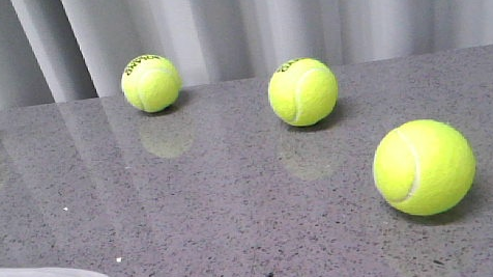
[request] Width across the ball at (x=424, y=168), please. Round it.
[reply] Roughly 7 cm.
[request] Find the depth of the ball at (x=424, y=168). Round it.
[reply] Roughly 33 cm.
